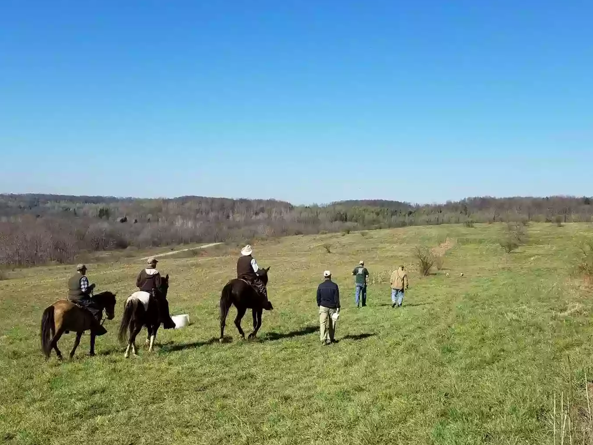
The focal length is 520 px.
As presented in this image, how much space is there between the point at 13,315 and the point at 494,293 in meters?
21.6

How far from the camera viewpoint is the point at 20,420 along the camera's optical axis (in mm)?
8698

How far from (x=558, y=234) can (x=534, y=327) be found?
6103cm

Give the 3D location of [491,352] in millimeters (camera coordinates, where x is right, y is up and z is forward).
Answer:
(4273, -2858, 11438)

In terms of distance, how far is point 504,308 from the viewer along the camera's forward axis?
1729 cm

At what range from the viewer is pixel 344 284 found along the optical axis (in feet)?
109

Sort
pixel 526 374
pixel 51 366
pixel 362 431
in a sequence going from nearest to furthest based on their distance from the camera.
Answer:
pixel 362 431 → pixel 526 374 → pixel 51 366

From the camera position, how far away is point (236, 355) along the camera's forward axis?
12824mm

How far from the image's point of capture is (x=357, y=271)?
22.5 meters

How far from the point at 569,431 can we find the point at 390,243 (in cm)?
6795

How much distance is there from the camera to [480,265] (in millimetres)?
42350

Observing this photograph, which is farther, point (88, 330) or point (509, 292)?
point (509, 292)

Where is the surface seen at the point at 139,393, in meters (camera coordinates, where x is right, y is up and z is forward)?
(-3.01, -3.29, 9.98)

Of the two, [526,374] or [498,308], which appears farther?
[498,308]

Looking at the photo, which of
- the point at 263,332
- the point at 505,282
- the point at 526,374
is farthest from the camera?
the point at 505,282

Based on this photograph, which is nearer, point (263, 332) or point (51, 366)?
point (51, 366)

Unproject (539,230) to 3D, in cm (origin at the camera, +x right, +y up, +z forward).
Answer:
(3591, -120, 7660)

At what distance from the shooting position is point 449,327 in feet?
48.0

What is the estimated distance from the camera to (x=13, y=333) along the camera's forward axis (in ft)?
59.1

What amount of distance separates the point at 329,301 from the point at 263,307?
268cm

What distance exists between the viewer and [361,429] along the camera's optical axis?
23.5 ft

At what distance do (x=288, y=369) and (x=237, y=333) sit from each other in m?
5.13

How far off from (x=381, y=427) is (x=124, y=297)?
25.0 meters
